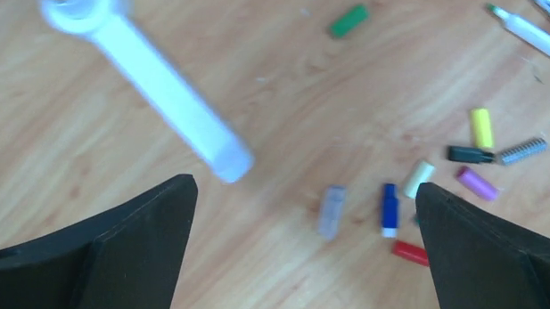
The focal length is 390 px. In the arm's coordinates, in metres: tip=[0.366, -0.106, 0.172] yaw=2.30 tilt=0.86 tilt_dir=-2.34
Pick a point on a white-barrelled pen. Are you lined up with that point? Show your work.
White-barrelled pen: pixel (536, 36)
Spot straight below the gripper: (322, 159)
Error right in the image ≈ 0.160 m
Error up in the image ≈ 0.098 m
Image right, in the arm's axes = (cos(yaw), sin(yaw)) = (cos(2.30), sin(2.30)) = (-0.666, 0.746)
Image up, in the arm's axes = (-sin(yaw), cos(yaw)) = (-0.746, -0.666)
Move = error right × image right + error up × image up = 0.160 × (-0.666, 0.746) + 0.098 × (-0.746, -0.666) = (-0.180, 0.054) m
Target = tip + move = (0.366, -0.106) + (-0.180, 0.054) = (0.186, -0.052) m
Distance to move = √((-0.180)² + 0.054²) = 0.188 m
Lined up (within 0.02 m)? 0.188 ≥ 0.02, so no
